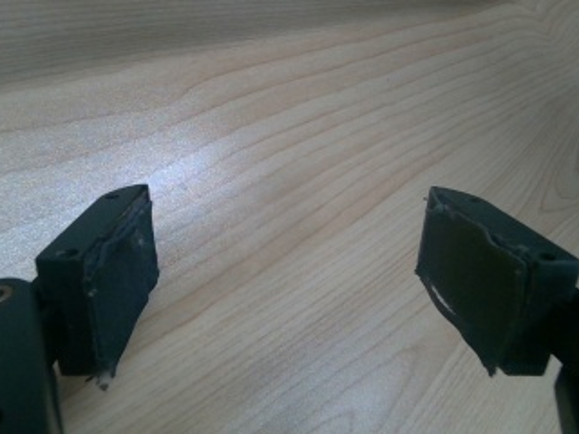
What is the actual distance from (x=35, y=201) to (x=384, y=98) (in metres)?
0.161

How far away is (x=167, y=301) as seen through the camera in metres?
0.113

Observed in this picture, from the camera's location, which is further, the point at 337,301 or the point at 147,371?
the point at 337,301

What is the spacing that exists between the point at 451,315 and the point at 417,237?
8.4cm

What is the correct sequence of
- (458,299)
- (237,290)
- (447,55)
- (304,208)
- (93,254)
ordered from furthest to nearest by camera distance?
(447,55) > (304,208) > (237,290) > (458,299) > (93,254)

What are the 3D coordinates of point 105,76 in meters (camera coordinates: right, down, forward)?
(-0.061, -0.047, 0.126)

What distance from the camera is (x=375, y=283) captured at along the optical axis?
15.6cm

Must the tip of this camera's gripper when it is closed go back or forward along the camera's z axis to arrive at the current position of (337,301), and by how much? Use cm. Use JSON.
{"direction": "forward", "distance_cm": 3.2}

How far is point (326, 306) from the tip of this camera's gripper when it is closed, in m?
0.043

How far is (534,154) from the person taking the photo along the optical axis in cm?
25.9

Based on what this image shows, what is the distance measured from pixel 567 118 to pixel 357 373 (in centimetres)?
27.9

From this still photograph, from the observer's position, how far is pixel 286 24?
0.181 meters

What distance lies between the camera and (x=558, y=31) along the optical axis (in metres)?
0.363

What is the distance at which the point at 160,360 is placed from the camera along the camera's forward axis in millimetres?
107

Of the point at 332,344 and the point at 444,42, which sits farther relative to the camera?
the point at 444,42

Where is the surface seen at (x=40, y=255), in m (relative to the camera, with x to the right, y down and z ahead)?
(-0.043, 0.007, 0.065)

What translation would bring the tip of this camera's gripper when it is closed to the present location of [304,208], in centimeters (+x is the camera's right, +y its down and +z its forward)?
(0.3, -0.5, 3.9)

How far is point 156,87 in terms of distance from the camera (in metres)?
0.135

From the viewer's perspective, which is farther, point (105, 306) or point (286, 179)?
point (286, 179)

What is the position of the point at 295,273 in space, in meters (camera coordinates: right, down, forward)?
(0.002, 0.020, 0.139)

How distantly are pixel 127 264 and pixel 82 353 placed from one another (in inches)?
0.78

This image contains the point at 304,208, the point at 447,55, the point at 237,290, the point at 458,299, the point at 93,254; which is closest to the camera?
the point at 93,254

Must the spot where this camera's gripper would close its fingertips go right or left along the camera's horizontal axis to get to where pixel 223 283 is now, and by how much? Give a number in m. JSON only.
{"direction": "left", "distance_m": 0.024}

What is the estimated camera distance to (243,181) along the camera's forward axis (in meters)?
0.140

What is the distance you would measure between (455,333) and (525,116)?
0.178 metres

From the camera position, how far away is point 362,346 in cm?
14.3

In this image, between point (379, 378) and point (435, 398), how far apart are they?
28 mm
